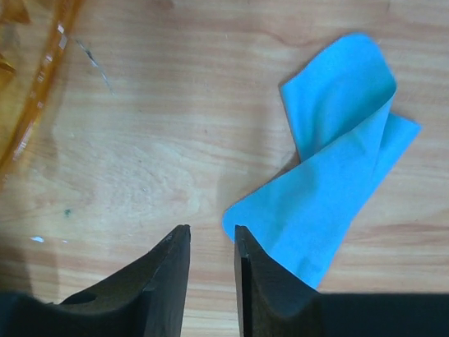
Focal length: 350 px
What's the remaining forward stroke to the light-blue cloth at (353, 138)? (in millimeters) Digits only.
32
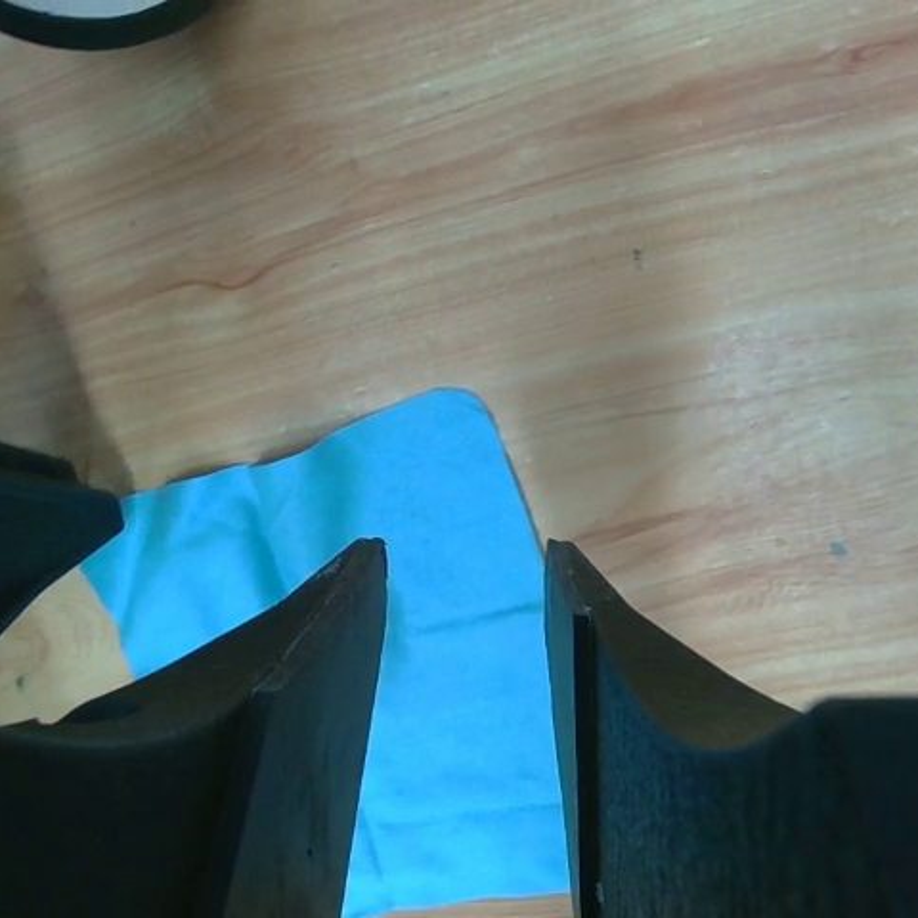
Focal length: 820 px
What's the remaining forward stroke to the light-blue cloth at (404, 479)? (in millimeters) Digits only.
47
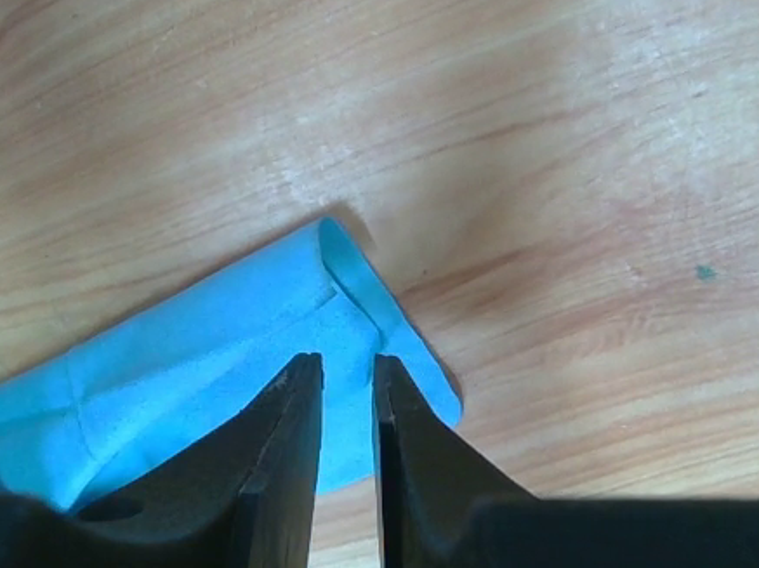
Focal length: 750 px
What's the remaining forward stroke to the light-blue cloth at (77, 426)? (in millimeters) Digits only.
10
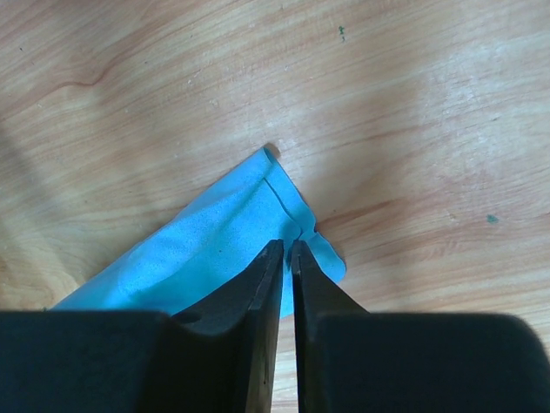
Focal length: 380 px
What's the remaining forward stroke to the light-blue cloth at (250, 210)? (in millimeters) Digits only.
10
